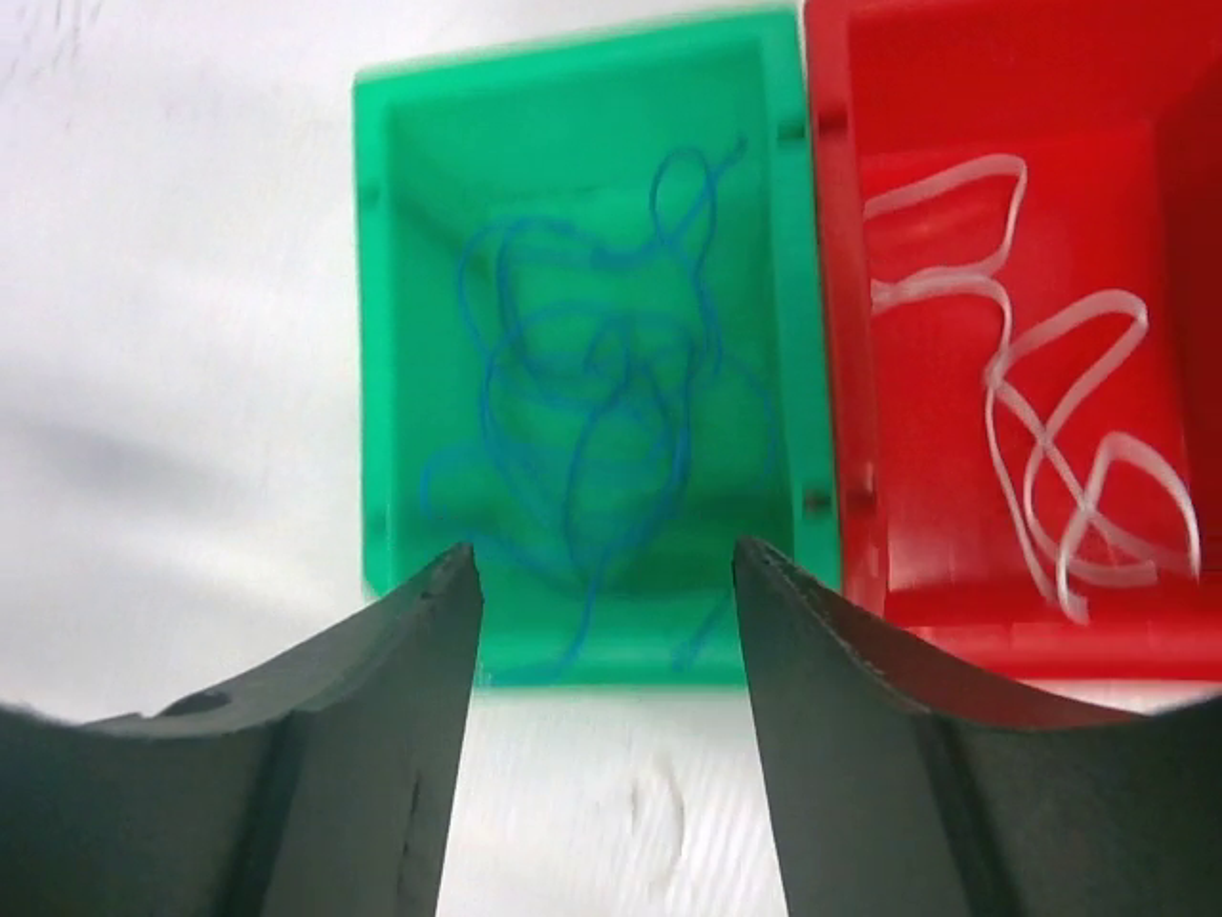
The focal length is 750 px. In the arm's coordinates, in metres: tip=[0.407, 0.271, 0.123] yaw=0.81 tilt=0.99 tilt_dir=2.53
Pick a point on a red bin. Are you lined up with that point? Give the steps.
Red bin: pixel (1146, 79)
Spot straight below the gripper: (678, 549)
Error right in the picture ≈ 0.133 m
Error up in the picture ≈ 0.126 m
Picture right, in the arm's axes = (cos(yaw), sin(yaw)) = (cos(0.81), sin(0.81)) = (0.689, 0.724)
Picture up, in the arm's axes = (-sin(yaw), cos(yaw)) = (-0.724, 0.689)
Move = error right × picture right + error up × picture up = 0.133 × (0.689, 0.724) + 0.126 × (-0.724, 0.689) = (0.000, 0.183) m
Goal = tip + move = (0.407, 0.271) + (0.000, 0.183) = (0.407, 0.454) m
Length of the move = √(0.000² + 0.183²) = 0.183 m
Lined up (within 0.02 m)? 0.183 ≥ 0.02, so no
